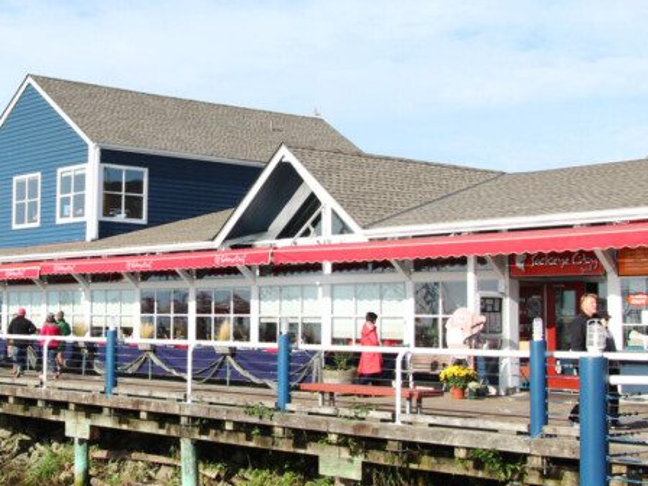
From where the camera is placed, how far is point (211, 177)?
110 ft

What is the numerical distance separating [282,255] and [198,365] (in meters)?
3.47

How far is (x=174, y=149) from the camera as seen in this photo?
32.5m

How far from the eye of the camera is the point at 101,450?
20.9 m

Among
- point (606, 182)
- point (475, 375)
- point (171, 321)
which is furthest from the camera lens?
point (171, 321)

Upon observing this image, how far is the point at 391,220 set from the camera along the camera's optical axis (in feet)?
73.4

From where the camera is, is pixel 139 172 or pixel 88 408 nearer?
pixel 88 408

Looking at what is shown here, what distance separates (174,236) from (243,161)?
779cm

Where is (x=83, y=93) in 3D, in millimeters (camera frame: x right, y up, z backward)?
(-7103, 4434, -34567)

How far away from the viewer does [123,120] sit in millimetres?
33407

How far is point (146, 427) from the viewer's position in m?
18.8

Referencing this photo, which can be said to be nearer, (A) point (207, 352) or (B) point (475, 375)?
(B) point (475, 375)

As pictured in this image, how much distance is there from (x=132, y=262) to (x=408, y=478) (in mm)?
11875

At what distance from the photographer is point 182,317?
26609 mm

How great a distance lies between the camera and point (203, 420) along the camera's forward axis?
17.6 m

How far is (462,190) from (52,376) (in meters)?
9.33

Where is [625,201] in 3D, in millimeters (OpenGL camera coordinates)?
(4629, 653, -19272)

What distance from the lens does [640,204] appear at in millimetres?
18716

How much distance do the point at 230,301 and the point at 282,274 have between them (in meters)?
1.79

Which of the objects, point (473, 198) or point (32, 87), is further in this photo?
point (32, 87)

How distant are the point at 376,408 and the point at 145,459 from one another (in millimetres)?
5176

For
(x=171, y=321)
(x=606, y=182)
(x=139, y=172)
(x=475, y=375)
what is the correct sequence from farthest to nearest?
(x=139, y=172) > (x=171, y=321) > (x=606, y=182) > (x=475, y=375)

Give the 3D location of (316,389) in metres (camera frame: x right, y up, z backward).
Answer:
(-0.13, -2.06, -16.92)
